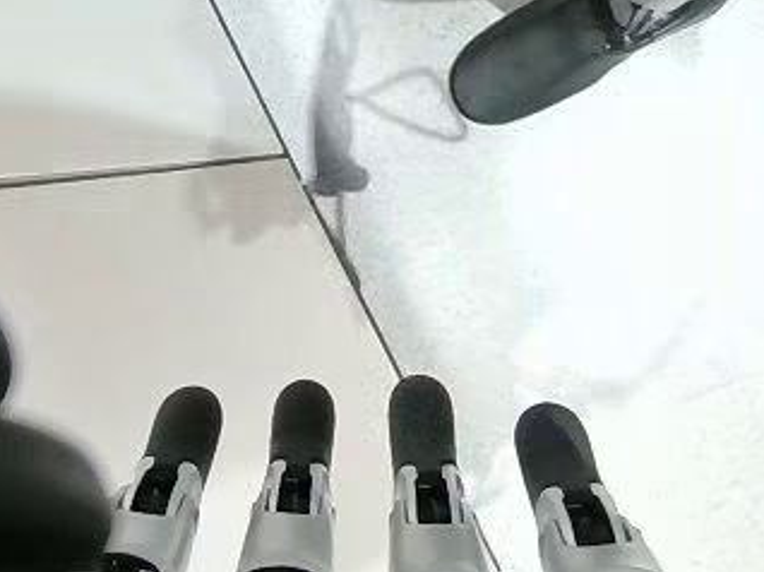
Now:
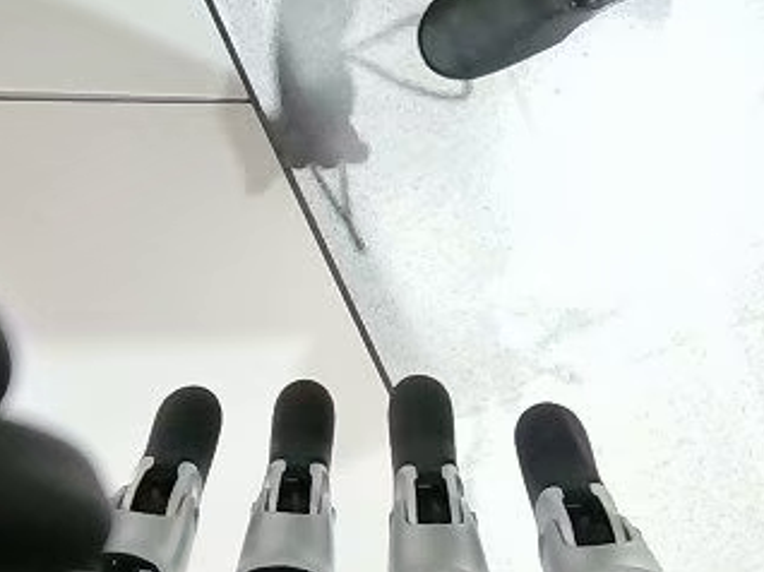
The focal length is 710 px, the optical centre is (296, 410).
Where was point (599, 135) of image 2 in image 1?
[636, 174]
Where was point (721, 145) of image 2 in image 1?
[763, 180]
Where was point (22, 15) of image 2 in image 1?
[67, 89]
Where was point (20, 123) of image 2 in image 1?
[68, 198]
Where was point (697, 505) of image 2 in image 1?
[754, 547]
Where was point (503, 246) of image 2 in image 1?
[540, 287]
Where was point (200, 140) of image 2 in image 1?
[238, 199]
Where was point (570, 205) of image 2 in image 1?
[609, 244]
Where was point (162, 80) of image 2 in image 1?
[200, 142]
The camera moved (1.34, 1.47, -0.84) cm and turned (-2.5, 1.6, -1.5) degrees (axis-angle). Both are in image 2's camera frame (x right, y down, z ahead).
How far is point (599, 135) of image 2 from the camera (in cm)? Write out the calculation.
In image 1: (636, 174)
Lens distortion: small
With the camera's turn undone = (636, 174) rotated by (2.5, -1.6, 1.5) degrees = (623, 151)
Parallax in x = 623 - 599 = 24 px
Pixels from centre = 623 - 296 = 327 px
Depth = (focal length * move right - pixels from centre * move ahead) / parallax = (710 * 1.34 - 327 * (-0.84)) / 24 = (951.4 - (-274.68)) / 24 = 1226.08 / 24 = 51.1 cm
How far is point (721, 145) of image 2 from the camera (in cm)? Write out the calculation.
In image 1: (763, 180)
Lens distortion: small
With the camera's turn undone = (763, 180) rotated by (2.5, -1.6, 1.5) degrees = (748, 162)
Parallax in x = 748 - 721 = 27 px
Pixels from centre = 748 - 296 = 452 px
Depth = (focal length * move right - pixels from centre * move ahead) / parallax = (710 * 1.34 - 452 * (-0.84)) / 27 = (951.4 - (-379.68)) / 27 = 1331.08 / 27 = 49.3 cm
